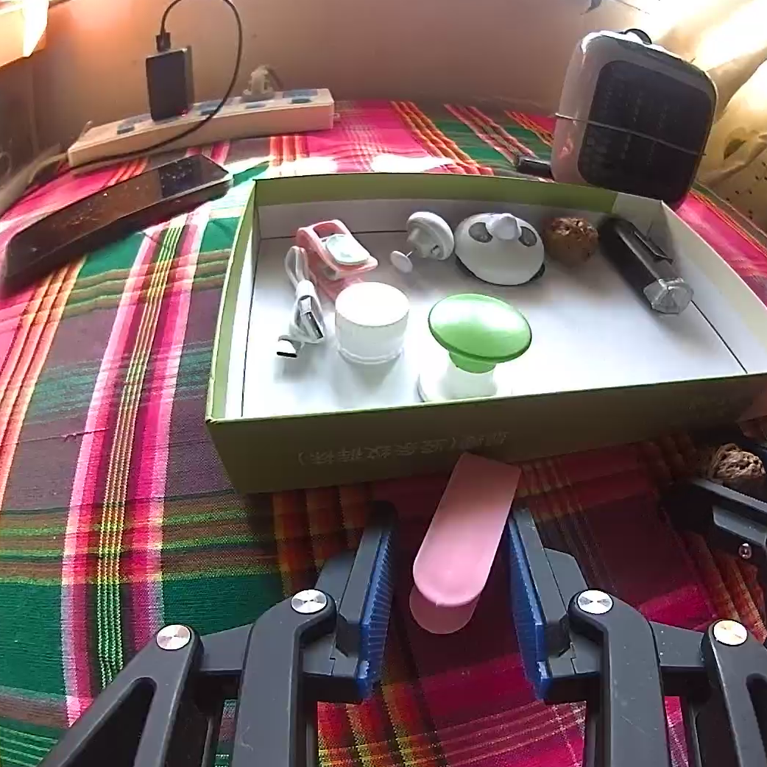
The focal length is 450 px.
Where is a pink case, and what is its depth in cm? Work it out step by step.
Location: (453, 566)
Edges: (426, 532), (494, 557)
Size in the image = sqrt((494 - 426)**2 + (557 - 532)**2) = 72 px
Real size ~ 1.7 cm
Depth = focal length * real size / size in the image = 450 * 1.7 / 72 = 10.6 cm
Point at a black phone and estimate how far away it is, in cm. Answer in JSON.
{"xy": [174, 187], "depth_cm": 22.3}
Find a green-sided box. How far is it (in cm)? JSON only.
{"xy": [608, 369], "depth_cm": 18.5}
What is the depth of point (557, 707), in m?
0.100
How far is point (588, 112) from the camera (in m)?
0.250
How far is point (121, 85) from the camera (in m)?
0.330
